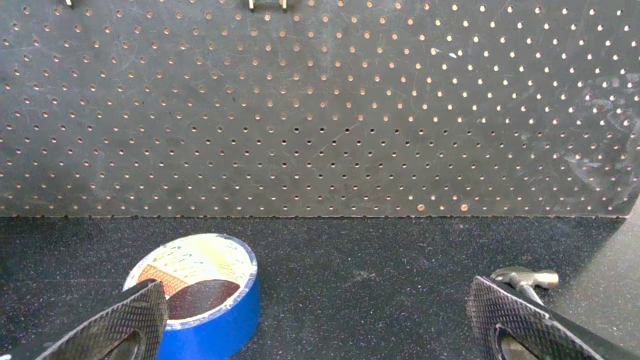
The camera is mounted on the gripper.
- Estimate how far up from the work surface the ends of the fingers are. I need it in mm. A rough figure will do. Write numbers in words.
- One hundred fifty-three millimetres
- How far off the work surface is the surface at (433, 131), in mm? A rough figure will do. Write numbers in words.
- One hundred three millimetres
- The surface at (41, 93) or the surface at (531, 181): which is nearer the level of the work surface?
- The surface at (531, 181)
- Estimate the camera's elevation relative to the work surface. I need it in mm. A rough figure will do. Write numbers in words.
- Two hundred thirty-one millimetres
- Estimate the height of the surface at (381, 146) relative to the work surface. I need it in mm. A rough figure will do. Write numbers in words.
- Eighty-seven millimetres
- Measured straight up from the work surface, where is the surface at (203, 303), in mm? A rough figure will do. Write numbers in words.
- Zero millimetres
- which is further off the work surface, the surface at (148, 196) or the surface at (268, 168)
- The surface at (268, 168)
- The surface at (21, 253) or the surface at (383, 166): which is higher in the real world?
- The surface at (383, 166)
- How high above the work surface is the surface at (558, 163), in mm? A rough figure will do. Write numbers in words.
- Sixty-nine millimetres
